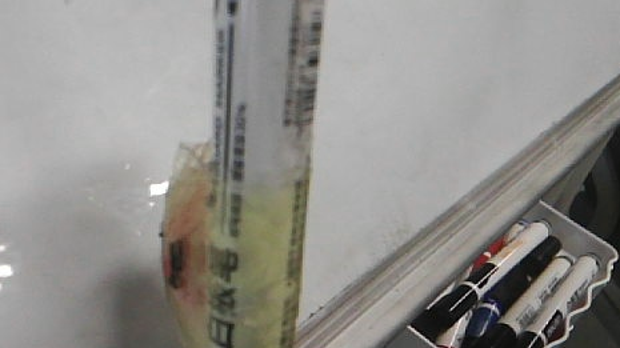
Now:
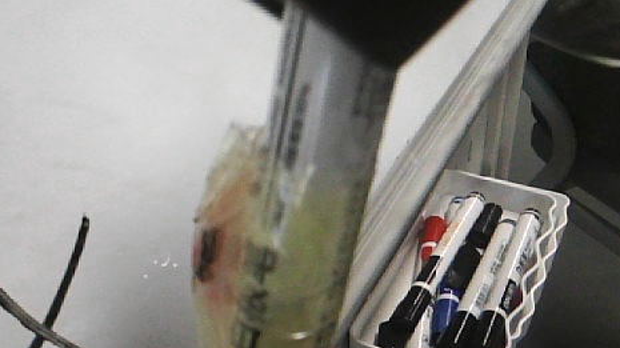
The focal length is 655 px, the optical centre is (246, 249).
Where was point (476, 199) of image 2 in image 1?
[544, 226]
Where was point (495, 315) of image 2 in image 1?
[536, 338]
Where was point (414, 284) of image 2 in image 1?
[463, 283]
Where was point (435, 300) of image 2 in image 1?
[476, 306]
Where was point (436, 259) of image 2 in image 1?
[491, 267]
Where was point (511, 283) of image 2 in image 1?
[558, 314]
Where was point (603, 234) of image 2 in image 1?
[609, 317]
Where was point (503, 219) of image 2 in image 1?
[560, 255]
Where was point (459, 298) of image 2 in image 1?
[501, 312]
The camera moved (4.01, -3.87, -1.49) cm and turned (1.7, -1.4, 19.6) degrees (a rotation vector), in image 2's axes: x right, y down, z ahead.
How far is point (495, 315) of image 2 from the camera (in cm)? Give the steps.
Match in image 1: (536, 338)
Lens distortion: small
With the camera's turn undone = (536, 338) rotated by (-1.7, 1.4, -19.6) degrees = (572, 252)
Shift in x = 572 - 495 = 77 px
Pixels from centre = 572 - 246 = 326 px
Depth = (focal length * move right - pixels from centre * move ahead) / shift = (655 * 4.01 - 326 * (-1.49)) / 77 = (2626.55 - (-485.74)) / 77 = 3112.29 / 77 = 40.4 cm
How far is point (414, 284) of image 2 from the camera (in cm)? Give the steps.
Match in image 1: (463, 283)
Lens distortion: small
With the camera's turn undone = (463, 283) rotated by (-1.7, 1.4, -19.6) degrees = (483, 224)
Shift in x = 483 - 414 = 69 px
Pixels from centre = 483 - 246 = 237 px
Depth = (focal length * move right - pixels from centre * move ahead) / shift = (655 * 4.01 - 237 * (-1.49)) / 69 = (2626.55 - (-353.13)) / 69 = 2979.68 / 69 = 43.2 cm
